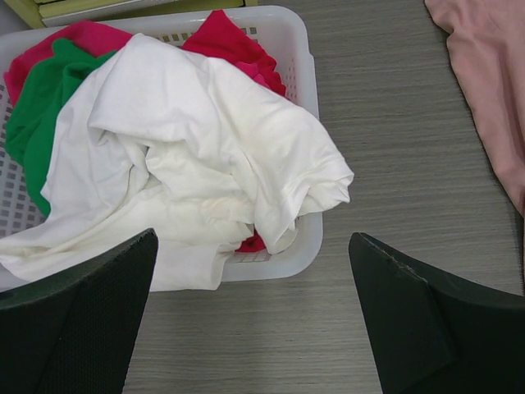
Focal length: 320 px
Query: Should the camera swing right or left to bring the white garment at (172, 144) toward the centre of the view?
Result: Left
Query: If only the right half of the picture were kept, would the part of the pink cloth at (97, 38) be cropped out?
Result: Yes
